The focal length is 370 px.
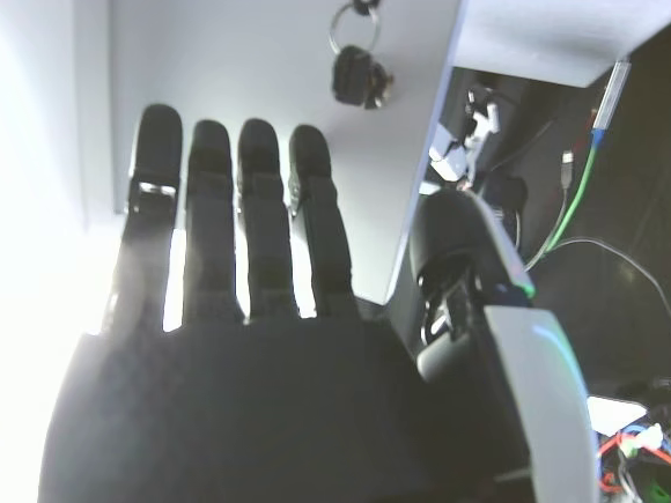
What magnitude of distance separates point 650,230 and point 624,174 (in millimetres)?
150

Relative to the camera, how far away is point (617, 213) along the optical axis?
0.81 m

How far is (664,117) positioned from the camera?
0.73 metres

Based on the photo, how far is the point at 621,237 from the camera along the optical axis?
2.686 feet

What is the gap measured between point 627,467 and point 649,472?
0.056ft

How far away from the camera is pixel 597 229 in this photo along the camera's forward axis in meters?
0.83

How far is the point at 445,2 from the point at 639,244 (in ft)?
3.02

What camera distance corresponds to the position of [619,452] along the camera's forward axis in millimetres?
271

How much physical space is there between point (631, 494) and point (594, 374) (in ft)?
2.65

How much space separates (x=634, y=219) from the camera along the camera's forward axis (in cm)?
80.1

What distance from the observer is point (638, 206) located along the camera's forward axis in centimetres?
79.2

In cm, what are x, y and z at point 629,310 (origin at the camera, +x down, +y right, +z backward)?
(14.2, 72.1, -86.0)

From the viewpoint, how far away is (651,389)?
0.41 metres

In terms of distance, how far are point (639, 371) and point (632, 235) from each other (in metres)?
0.37

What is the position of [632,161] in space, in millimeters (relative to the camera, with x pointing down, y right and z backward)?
(-195, 634, -767)

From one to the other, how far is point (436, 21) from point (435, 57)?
0.59 inches

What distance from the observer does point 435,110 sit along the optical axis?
0.19 m

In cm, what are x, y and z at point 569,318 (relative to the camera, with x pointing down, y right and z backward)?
(16.7, 58.6, -89.5)
